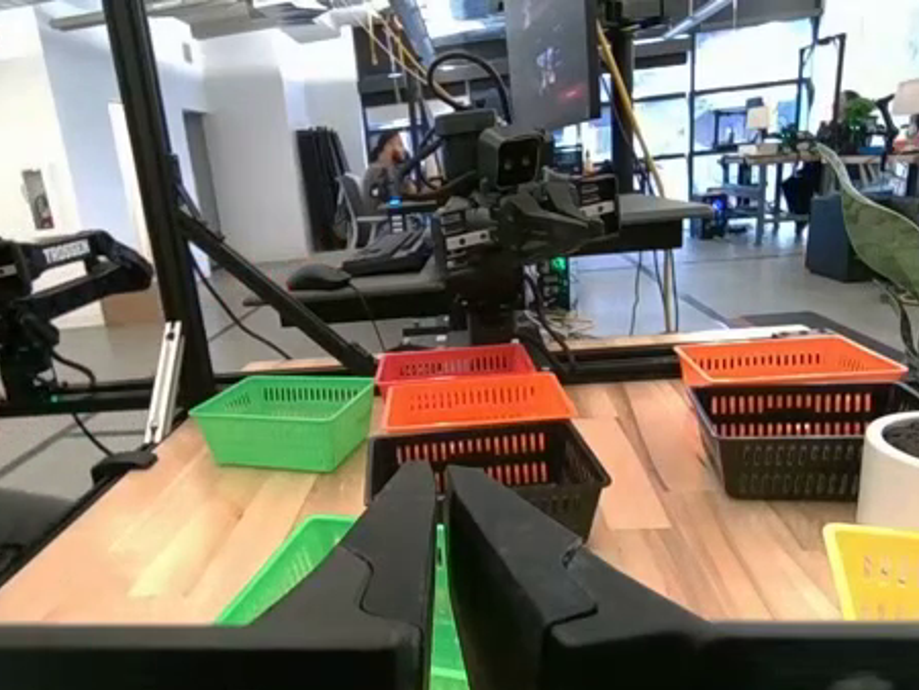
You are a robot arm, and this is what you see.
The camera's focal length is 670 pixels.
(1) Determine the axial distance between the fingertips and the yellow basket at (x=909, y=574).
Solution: 17.8 cm.
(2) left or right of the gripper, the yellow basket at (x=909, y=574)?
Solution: Right.
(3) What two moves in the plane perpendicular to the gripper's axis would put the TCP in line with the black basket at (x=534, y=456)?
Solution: 10.6 cm to the right and 18.5 cm down.
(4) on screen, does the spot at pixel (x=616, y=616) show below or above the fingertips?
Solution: Below.
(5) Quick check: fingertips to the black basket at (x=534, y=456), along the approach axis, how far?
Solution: 36.1 cm.
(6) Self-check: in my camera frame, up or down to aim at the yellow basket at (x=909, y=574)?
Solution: Down.
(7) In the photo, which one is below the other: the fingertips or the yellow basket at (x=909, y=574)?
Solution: The yellow basket at (x=909, y=574).
